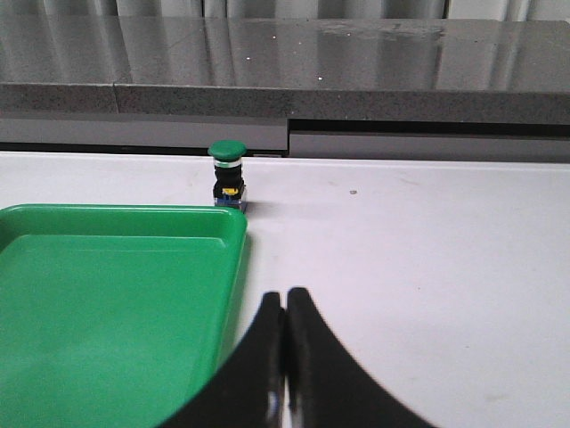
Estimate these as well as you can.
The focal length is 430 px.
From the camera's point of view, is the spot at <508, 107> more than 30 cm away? yes
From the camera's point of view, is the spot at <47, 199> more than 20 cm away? yes
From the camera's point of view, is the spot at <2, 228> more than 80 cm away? no
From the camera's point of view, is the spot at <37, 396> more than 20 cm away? yes
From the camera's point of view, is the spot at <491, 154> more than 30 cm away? yes
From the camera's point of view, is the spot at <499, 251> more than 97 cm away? no
